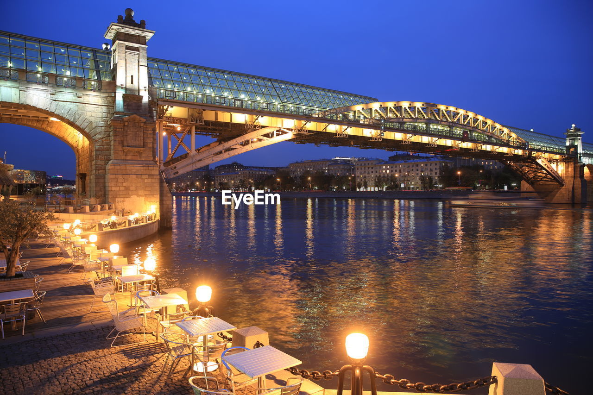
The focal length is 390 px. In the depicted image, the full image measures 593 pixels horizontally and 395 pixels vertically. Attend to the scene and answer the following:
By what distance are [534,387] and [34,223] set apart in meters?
8.99

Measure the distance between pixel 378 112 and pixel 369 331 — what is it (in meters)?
38.8

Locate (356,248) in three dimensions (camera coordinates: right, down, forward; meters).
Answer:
(3.07, 2.61, 19.77)

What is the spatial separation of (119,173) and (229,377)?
72.7 ft

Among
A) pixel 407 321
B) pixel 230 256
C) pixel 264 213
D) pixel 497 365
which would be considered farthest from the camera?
pixel 264 213

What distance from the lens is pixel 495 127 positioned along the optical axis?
2400 inches

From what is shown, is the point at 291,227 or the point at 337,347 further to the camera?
the point at 291,227

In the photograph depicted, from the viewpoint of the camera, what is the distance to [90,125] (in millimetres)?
23781

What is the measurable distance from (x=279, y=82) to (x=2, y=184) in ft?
93.7

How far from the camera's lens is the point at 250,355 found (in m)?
4.19

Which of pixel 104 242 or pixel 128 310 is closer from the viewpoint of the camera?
pixel 128 310

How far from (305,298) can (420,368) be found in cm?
457

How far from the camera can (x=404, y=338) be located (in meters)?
7.68

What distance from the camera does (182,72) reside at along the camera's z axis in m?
32.2

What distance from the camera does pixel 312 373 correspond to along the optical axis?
14.4 feet

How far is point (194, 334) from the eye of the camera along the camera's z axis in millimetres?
4750

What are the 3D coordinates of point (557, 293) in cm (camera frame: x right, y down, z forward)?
(755, 277, 1125)

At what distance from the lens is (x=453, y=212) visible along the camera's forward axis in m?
51.0

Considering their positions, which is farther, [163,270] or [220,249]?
[220,249]

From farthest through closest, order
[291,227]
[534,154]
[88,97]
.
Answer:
1. [534,154]
2. [291,227]
3. [88,97]

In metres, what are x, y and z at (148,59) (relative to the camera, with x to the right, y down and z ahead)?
(-11.66, -10.91, 30.73)

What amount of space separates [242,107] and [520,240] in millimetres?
21919

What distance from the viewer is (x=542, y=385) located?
370 centimetres
